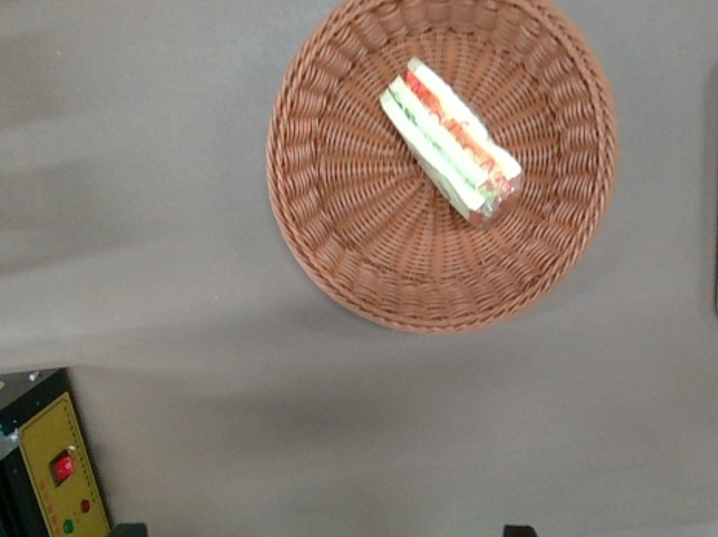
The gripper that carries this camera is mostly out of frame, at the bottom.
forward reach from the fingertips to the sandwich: 32.5cm
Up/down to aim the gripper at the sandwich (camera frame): Up
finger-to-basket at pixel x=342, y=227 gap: 43.0cm
